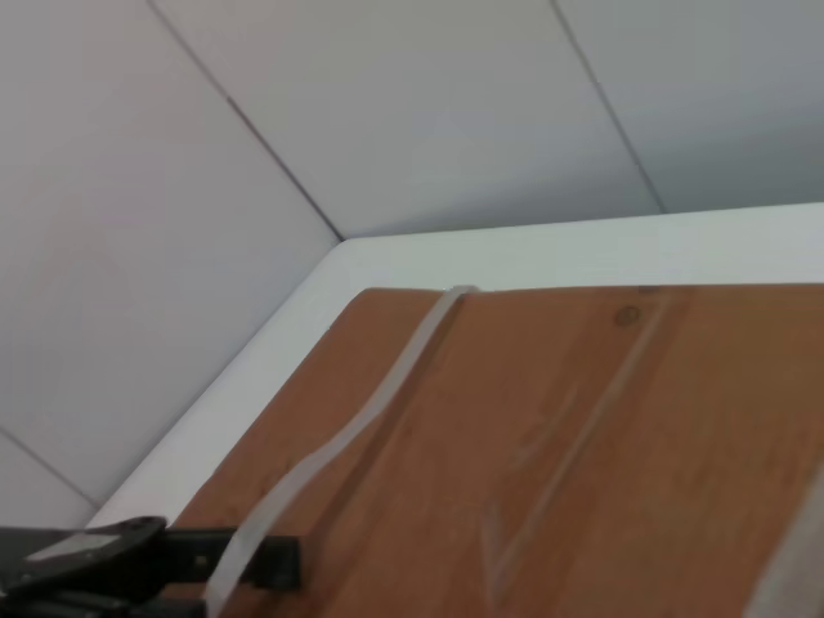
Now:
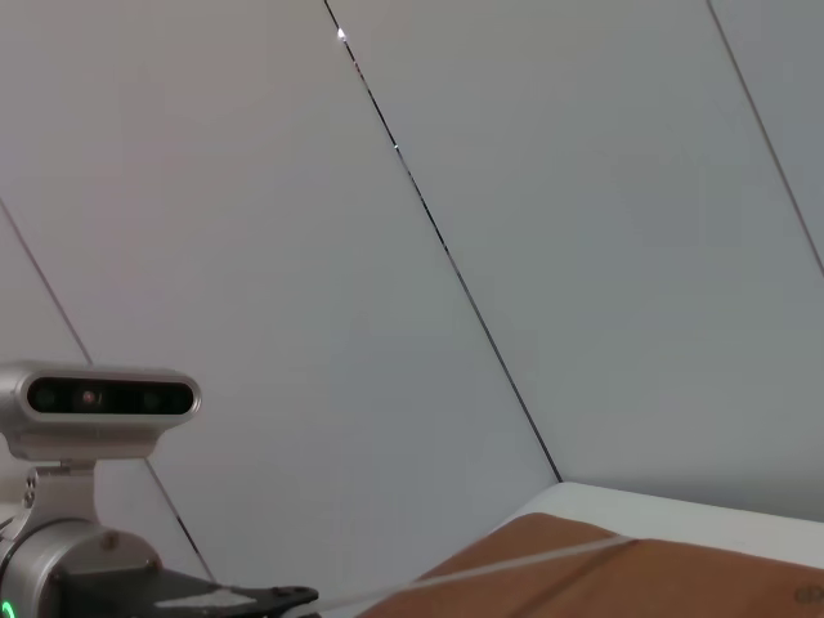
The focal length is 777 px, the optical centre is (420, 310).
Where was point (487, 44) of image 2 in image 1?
out of view
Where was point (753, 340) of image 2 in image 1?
[484, 51]
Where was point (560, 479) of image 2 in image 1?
[342, 237]
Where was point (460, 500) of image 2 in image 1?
[244, 280]
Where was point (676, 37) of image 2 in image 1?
out of view
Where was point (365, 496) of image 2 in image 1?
[137, 299]
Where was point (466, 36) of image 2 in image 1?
out of view
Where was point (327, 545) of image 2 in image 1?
[109, 356]
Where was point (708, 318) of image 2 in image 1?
[439, 36]
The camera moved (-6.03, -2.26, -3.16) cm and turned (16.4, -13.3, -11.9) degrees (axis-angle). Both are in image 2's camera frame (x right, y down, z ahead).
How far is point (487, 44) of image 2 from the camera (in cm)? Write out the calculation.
Match in image 1: out of view, so can't triangulate
Depth ≈ 78.3 cm
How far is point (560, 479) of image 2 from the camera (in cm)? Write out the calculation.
Match in image 1: (342, 237)
Lens distortion: small
Corrected for the turn = (342, 237) rotated by (-16.4, 13.3, 11.9) degrees = (517, 465)
Parallax in x = 517 - 560 = -43 px
Pixels from centre = 517 - 420 = 97 px
Depth = (focal length * move right - pixels from centre * move ahead) / parallax = (777 * (-6.03) - 97 * (-3.16)) / (-43) = (-4685.31 - (-306.52)) / (-43) = -4378.79 / (-43) = 101.8 cm
